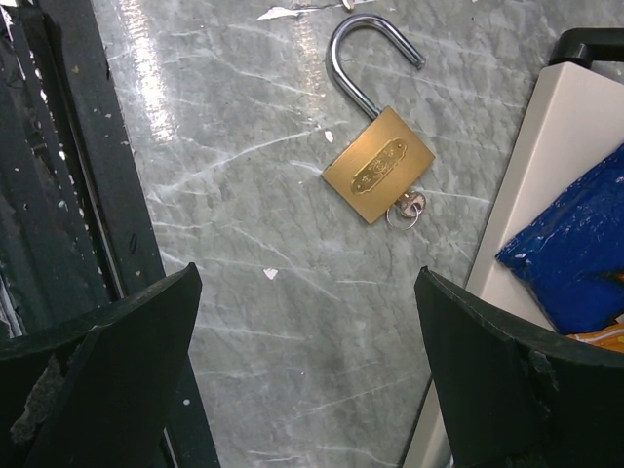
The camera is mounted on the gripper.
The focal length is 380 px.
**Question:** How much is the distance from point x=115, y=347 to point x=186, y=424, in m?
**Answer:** 0.24 meters

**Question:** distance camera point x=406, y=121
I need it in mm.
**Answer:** 276 millimeters

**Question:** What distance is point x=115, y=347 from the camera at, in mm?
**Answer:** 90 millimeters

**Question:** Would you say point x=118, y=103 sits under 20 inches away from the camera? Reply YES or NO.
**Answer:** YES

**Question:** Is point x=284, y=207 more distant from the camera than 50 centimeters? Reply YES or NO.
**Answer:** NO

